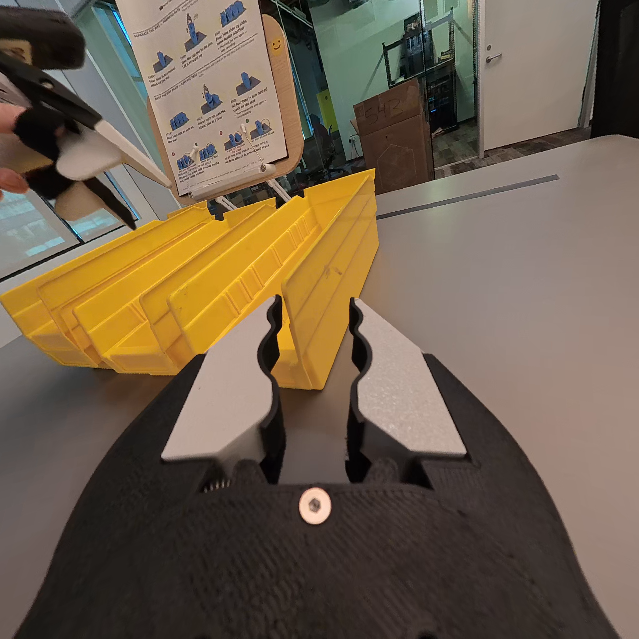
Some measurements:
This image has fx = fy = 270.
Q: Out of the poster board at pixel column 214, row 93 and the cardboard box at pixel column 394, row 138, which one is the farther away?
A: the cardboard box
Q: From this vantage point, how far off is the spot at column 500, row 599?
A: ~4.0 cm
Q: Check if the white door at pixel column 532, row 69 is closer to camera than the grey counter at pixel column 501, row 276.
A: no
